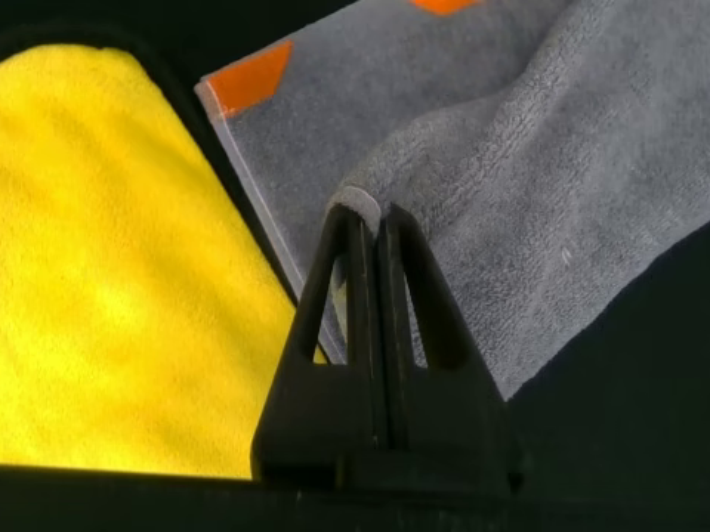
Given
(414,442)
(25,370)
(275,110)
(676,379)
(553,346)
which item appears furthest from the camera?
(676,379)

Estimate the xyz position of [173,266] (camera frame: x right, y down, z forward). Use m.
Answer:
(-0.075, 0.000, 0.192)

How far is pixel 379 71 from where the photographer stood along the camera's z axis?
0.743 feet

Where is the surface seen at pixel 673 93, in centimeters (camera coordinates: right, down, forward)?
(18.3, -10.0, 29.1)

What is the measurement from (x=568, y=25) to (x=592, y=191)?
87 mm

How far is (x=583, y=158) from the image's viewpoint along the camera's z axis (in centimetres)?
25.1

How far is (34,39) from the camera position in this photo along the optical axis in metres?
0.180

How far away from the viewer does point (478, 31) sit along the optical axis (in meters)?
0.244

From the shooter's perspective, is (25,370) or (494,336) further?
(494,336)

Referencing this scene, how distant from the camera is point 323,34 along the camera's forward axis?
220 mm

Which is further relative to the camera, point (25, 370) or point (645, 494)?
point (645, 494)

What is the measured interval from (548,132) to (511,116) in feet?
0.097

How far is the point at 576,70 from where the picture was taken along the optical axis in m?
0.257

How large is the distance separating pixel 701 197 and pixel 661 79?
0.234 ft

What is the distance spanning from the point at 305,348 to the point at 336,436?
0.067 feet

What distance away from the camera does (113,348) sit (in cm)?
18.2

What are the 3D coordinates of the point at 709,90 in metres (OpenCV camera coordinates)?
(0.210, -0.105, 0.302)

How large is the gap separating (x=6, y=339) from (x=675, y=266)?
32.7 cm

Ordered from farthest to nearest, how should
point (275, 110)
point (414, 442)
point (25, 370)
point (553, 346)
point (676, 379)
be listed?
point (676, 379) > point (553, 346) > point (275, 110) > point (25, 370) > point (414, 442)

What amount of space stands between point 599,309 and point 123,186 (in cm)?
23.7

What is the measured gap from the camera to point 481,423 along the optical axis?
3.22 inches

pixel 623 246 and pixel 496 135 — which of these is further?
pixel 623 246

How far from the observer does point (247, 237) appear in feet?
0.664
